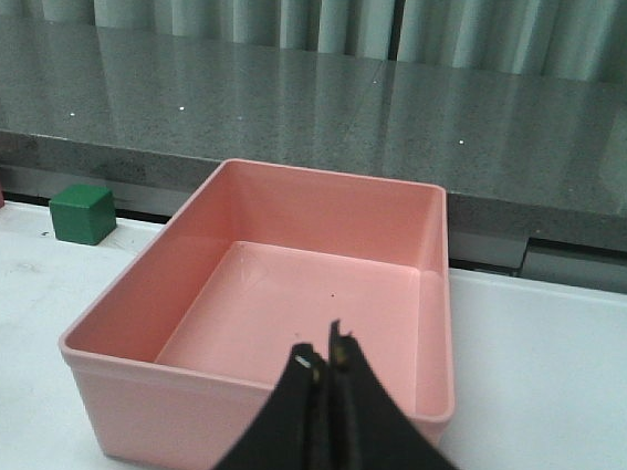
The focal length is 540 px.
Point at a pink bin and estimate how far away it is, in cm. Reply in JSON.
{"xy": [279, 251], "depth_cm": 61.3}
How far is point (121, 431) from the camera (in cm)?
35.8
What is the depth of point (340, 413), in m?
0.089
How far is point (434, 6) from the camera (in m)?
1.091
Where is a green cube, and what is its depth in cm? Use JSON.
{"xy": [82, 210], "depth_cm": 59.0}
